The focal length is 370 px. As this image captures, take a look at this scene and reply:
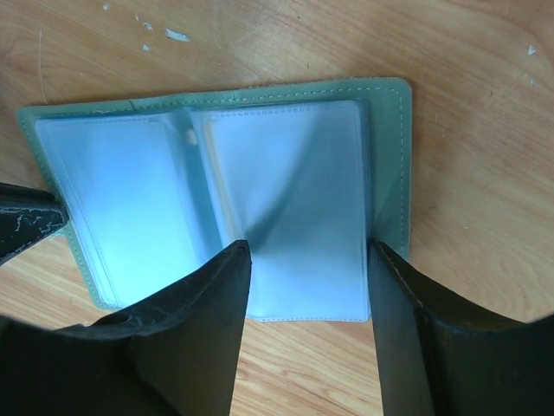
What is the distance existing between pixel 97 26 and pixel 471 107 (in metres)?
0.13

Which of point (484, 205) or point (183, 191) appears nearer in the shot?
point (484, 205)

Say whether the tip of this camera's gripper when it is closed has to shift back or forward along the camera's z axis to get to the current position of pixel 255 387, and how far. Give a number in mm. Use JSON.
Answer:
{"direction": "forward", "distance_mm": 65}

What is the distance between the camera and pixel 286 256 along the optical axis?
15.5 cm

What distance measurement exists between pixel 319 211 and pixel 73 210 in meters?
0.11

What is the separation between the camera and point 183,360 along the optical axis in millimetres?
75

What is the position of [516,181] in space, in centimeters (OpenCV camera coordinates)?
(8.5, -0.9, 12.4)

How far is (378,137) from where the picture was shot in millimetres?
128

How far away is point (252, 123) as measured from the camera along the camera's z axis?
0.13m

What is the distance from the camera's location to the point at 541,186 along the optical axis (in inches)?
4.82

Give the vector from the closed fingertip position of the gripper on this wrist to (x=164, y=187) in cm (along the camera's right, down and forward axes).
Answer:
(-5.7, -2.5, 0.6)

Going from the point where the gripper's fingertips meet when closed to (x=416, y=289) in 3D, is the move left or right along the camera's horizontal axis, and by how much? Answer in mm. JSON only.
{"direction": "right", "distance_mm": 23}

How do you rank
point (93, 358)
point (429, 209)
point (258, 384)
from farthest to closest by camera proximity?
point (258, 384)
point (429, 209)
point (93, 358)

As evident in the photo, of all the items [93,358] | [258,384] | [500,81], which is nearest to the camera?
[93,358]

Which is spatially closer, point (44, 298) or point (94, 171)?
point (94, 171)

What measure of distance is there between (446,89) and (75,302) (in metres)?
0.21

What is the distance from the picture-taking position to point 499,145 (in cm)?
12.0

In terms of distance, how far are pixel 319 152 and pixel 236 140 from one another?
3.1 cm

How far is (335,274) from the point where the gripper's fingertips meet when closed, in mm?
18

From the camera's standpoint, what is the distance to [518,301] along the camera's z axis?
146 millimetres

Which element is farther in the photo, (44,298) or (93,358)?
(44,298)

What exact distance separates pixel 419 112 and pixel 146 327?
0.342ft

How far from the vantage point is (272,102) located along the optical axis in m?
0.13

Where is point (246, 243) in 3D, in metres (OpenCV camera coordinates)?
(-0.012, 0.014, 0.147)

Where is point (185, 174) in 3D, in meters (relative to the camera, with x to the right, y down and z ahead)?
(-0.036, -0.013, 0.150)

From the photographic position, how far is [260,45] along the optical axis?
0.13 meters

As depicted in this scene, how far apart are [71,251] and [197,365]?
0.13 metres
